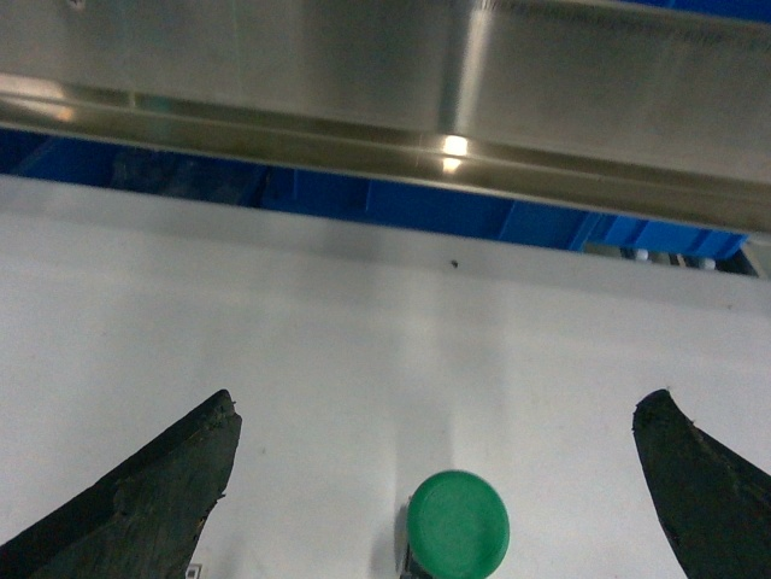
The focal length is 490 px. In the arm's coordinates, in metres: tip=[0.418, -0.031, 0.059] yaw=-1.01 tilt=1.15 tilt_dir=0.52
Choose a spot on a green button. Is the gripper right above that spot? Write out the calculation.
Green button: at (455, 513)
Going straight down, the gripper lands at: (386, 544)
Gap right in the image: about 0.019 m
Gap up in the image: about -0.001 m
Image right, in the arm's axes = (cos(yaw), sin(yaw)) = (cos(-1.01), sin(-1.01)) = (0.532, -0.847)
Image up, in the arm's axes = (-sin(yaw), cos(yaw)) = (0.847, 0.532)
Move = gap right * image right + gap up * image up = 0.019 * (0.532, -0.847) + (-0.001) * (0.847, 0.532) = (0.009, -0.017) m
Goal = tip + move = (0.418, -0.031) + (0.009, -0.017) = (0.427, -0.048) m
Distance to move = sqrt(0.009^2 + (-0.017)^2) = 0.019 m
Lined up (within 0.02 m)? 0.019 < 0.02, so yes
